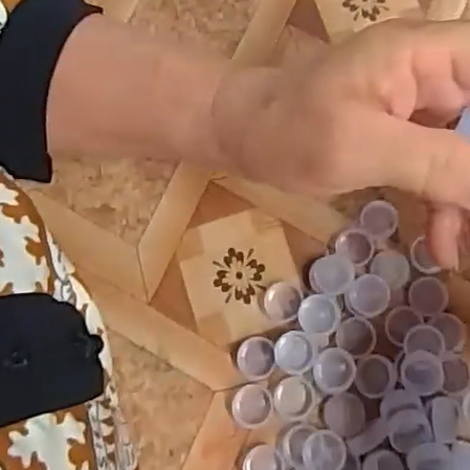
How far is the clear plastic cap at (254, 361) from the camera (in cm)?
32.8
